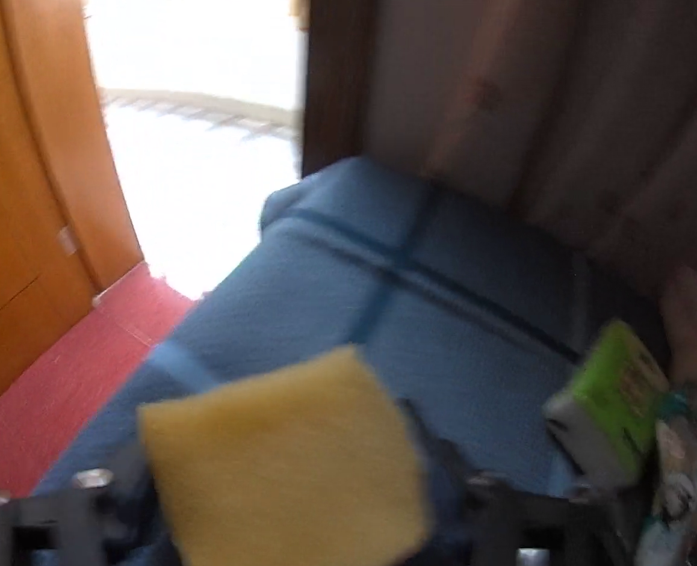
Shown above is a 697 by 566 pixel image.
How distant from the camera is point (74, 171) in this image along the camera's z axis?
28.85 inches

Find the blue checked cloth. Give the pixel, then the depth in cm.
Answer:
(450,334), 15.2 cm

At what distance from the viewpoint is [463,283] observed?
17.3 cm

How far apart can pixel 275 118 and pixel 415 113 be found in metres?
2.12

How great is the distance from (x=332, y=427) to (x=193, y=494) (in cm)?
3.6

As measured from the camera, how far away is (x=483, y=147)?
197mm

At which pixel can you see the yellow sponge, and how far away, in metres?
(284, 482), 0.072 metres

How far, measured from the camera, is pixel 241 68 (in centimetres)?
196.7

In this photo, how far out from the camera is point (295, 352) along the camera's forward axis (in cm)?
13.5

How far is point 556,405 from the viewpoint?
0.12m

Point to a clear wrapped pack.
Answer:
(679, 509)

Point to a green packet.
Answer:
(613, 400)

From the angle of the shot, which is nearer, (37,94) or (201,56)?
(37,94)

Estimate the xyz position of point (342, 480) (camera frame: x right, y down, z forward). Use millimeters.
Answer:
(0, 45, 76)

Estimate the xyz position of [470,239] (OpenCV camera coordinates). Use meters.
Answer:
(0.068, -0.025, 0.196)

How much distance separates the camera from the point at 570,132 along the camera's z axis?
16.6 centimetres

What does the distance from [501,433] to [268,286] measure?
0.370ft

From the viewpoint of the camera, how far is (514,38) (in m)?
0.14

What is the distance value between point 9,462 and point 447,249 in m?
1.12

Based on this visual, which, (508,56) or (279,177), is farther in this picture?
(279,177)

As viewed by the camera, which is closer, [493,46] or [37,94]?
[493,46]

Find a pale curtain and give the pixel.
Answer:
[570, 82]
